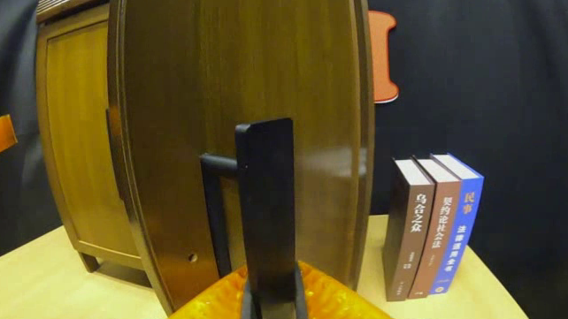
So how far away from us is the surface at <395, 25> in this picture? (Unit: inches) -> 23.4 inches.
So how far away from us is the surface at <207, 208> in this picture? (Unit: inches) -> 5.3 inches.
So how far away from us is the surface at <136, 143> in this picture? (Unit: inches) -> 3.9 inches.
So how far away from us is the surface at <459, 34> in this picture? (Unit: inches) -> 22.6 inches.
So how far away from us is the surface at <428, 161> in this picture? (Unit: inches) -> 14.5 inches.
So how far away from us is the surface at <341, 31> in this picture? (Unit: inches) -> 8.5 inches.
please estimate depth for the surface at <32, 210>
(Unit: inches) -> 30.1 inches.
